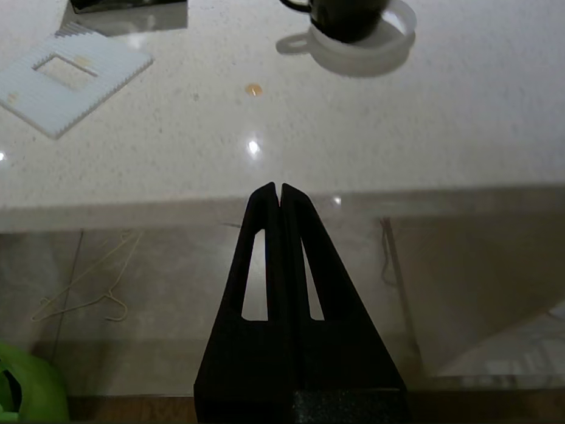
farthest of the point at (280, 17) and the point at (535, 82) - The point at (280, 17)
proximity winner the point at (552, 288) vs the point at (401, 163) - The point at (401, 163)
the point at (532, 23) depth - 401 millimetres
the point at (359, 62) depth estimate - 379 millimetres
